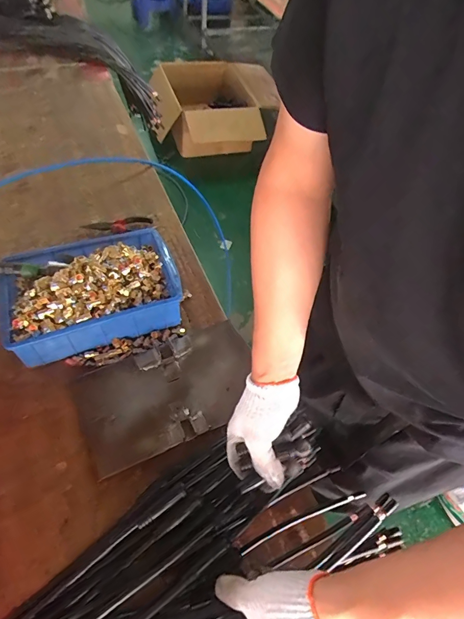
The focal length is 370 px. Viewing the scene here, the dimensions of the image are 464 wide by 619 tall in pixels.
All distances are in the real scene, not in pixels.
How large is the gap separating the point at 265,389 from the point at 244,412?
0.041 meters

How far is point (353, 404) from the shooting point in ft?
1.751

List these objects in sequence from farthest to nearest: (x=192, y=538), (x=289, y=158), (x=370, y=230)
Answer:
(x=192, y=538), (x=289, y=158), (x=370, y=230)

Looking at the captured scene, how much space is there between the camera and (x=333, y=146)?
319mm

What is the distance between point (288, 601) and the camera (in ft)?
1.127

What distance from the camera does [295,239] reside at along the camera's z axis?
0.421 metres

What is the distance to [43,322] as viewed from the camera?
586 millimetres

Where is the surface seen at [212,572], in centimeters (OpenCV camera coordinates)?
(-2.4, 32.6, 45.6)

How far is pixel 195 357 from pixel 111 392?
15.2 centimetres

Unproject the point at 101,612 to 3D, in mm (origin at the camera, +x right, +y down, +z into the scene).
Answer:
(-148, 345, 413)

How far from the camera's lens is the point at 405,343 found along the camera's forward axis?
327 millimetres

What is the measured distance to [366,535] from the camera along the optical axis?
432mm

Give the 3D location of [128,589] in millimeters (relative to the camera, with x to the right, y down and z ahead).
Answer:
(-122, 330, 429)

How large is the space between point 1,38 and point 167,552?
1905 mm

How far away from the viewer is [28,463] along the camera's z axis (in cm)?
53.1

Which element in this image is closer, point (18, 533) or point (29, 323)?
point (18, 533)

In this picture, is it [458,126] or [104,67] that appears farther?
[104,67]

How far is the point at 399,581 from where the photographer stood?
0.320 m

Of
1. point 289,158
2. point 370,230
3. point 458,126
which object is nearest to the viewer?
point 458,126

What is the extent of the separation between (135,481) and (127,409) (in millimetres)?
106

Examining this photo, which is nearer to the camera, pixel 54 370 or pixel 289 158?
pixel 289 158

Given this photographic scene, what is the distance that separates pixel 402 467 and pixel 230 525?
246 mm

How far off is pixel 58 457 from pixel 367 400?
0.453 m
